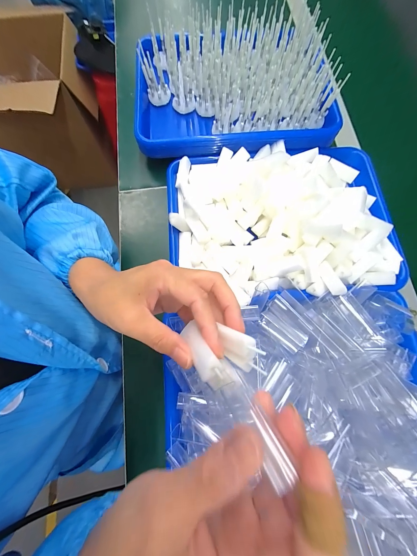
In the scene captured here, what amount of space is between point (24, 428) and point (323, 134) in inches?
20.04

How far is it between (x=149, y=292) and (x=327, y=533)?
0.523 feet

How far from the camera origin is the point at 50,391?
0.643 feet

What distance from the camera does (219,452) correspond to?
4.19 inches

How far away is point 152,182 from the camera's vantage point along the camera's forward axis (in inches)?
14.84

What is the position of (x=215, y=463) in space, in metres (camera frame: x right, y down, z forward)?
(0.003, 0.090, 0.104)

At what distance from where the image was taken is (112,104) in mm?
897

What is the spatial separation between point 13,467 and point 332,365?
1.019ft

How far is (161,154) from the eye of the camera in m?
0.36

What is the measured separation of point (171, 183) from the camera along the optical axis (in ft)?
1.17

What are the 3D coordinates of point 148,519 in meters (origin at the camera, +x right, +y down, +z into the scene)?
(-0.029, 0.117, 0.103)

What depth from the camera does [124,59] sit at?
559 millimetres

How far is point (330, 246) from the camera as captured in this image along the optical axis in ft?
0.95

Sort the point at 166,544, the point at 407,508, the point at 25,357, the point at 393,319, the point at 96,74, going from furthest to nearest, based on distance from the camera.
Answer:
the point at 96,74 > the point at 393,319 > the point at 407,508 > the point at 25,357 > the point at 166,544

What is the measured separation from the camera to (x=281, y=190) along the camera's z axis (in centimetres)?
30.0

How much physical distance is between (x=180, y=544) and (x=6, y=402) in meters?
0.15

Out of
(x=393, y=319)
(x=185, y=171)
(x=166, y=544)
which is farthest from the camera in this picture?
(x=185, y=171)

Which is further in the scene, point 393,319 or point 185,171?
point 185,171

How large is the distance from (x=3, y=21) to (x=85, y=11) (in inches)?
12.33

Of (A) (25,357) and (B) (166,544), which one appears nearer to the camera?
(B) (166,544)

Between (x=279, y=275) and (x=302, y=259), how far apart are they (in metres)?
0.04

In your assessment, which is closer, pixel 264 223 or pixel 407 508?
pixel 407 508

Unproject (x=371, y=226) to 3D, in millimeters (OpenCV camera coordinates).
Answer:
(219, -69, 296)
